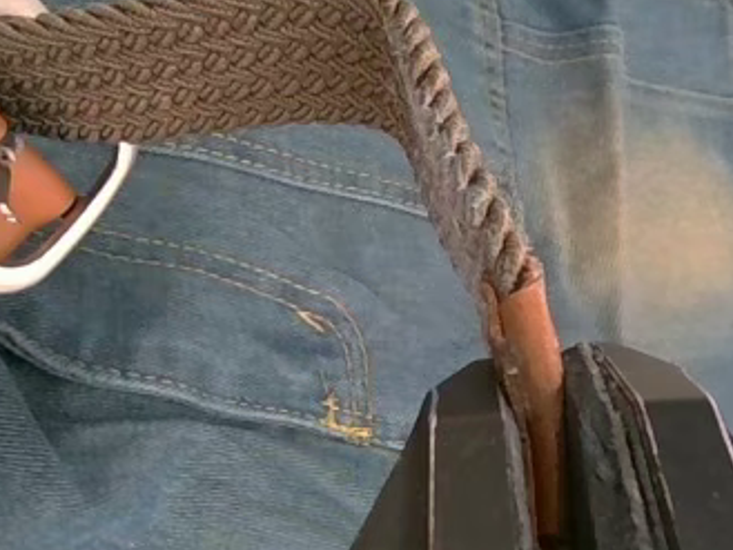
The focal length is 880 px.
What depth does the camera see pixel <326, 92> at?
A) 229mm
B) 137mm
B
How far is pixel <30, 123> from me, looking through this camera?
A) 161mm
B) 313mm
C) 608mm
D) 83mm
A
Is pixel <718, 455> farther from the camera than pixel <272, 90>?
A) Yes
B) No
B
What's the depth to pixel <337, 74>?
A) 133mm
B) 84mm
A
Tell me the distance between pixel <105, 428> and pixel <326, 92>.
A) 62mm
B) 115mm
B
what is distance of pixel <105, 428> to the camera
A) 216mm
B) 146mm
A
